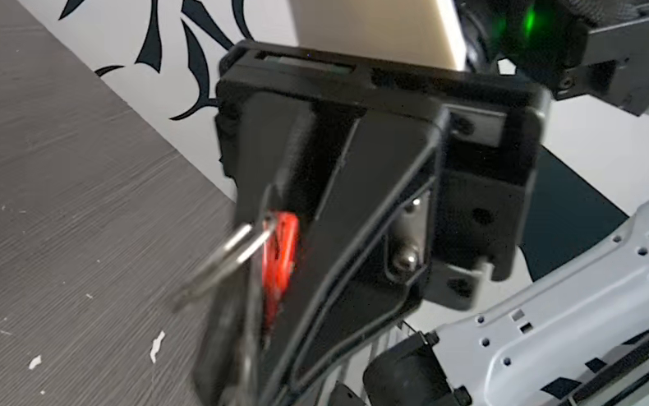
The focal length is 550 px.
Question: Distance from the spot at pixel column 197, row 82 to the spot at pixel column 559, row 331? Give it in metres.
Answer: 0.540

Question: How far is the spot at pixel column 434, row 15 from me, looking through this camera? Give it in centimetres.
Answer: 14.5

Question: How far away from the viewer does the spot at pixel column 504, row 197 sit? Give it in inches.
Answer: 6.9

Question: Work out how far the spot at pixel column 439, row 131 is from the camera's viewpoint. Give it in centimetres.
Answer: 14.9

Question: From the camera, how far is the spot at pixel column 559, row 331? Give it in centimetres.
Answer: 43.3

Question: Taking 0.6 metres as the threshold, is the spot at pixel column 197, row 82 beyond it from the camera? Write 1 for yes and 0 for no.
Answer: 1

